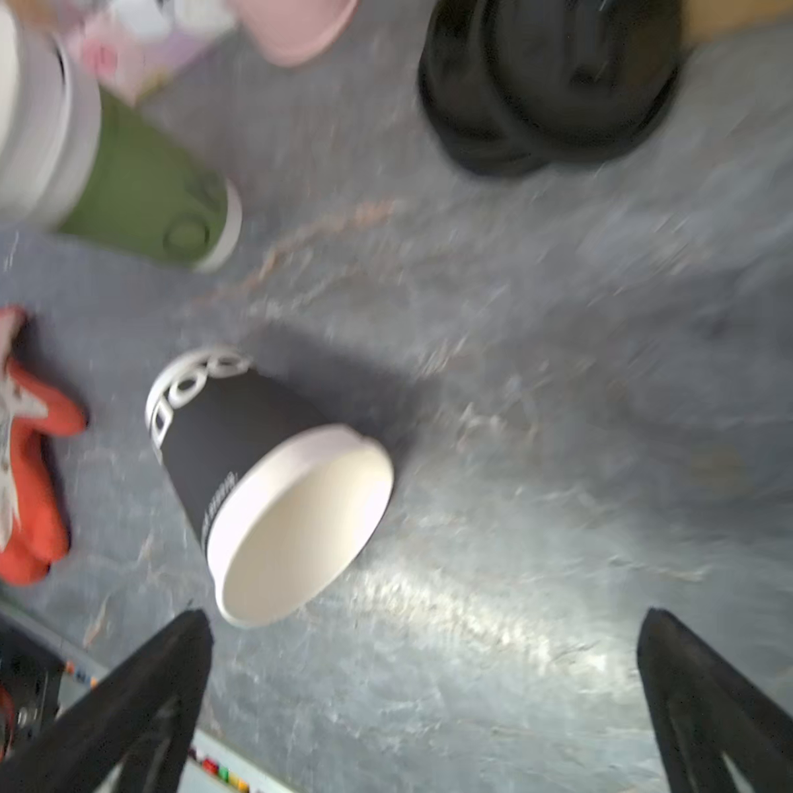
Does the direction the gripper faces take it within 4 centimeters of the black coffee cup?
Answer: no
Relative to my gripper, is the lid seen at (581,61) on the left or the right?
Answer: right
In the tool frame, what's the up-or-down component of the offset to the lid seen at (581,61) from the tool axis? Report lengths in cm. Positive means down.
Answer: -11.5
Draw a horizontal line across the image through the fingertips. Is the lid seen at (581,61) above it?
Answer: yes
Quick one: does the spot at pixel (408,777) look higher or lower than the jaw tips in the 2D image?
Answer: lower
